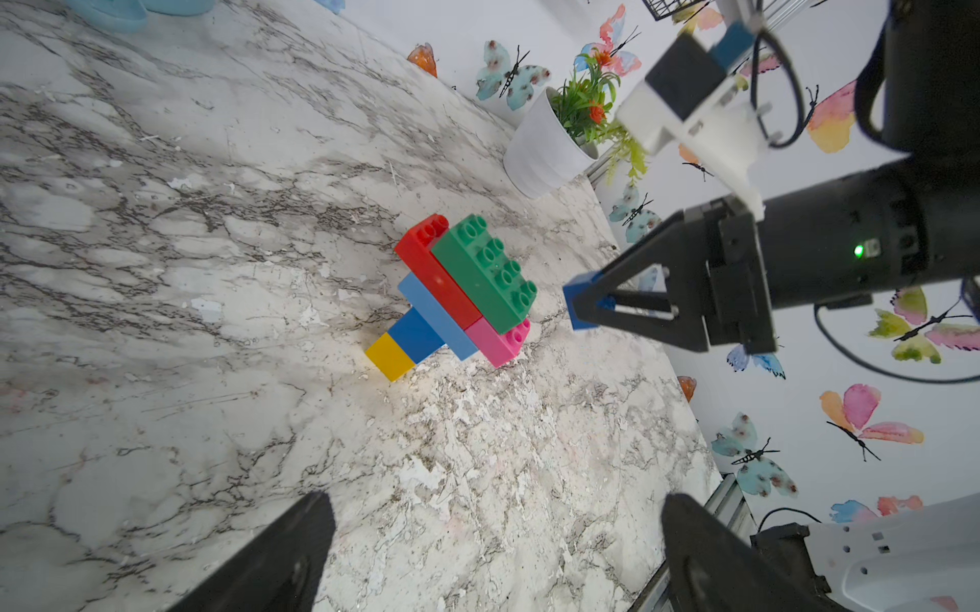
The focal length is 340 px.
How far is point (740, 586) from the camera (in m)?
0.064
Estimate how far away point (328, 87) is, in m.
0.367
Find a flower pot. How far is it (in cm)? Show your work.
Pixel: (546, 160)
Endpoints: (506, 171), (564, 130)
Span in pixels = √((564 - 506)² + (171 - 130)²) = 71 px
Real span ≈ 10.6 cm
Depth = focal length × real span / span in pixels = 340 × 10.6 / 71 = 50.8 cm
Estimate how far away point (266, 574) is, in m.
0.070
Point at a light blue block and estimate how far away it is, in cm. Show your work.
Pixel: (413, 289)
Endpoints: (404, 279), (471, 355)
Span in pixels = √((471 - 404)² + (355 - 279)²) = 101 px
Real span ≈ 6.3 cm
Depth = focal length × real span / span in pixels = 340 × 6.3 / 101 = 21.2 cm
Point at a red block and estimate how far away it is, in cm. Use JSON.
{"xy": [413, 249], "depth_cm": 19.9}
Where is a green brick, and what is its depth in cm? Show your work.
Pixel: (467, 251)
Endpoints: (451, 228), (524, 319)
Span in pixels = √((524 - 451)² + (319 - 228)²) = 117 px
Real span ≈ 6.3 cm
Depth = focal length × real span / span in pixels = 340 × 6.3 / 117 = 18.3 cm
